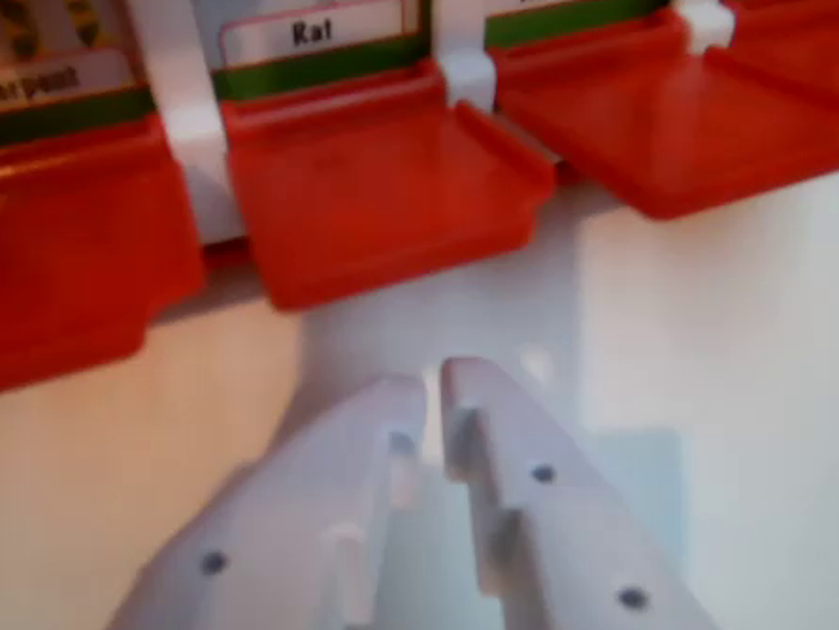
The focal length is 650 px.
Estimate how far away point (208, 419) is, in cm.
9.3
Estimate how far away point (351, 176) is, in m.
0.06
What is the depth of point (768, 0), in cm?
8.3
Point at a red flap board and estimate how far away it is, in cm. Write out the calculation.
Pixel: (372, 183)
Edges: (243, 212), (516, 136)
Size in pixels = √((516 − 243)² + (212 − 136)²) = 283 px
True size ≈ 2.7 cm
Distance from the camera = focal length × true size ÷ size in pixels = 650 × 2.7 ÷ 283 = 6.2 cm
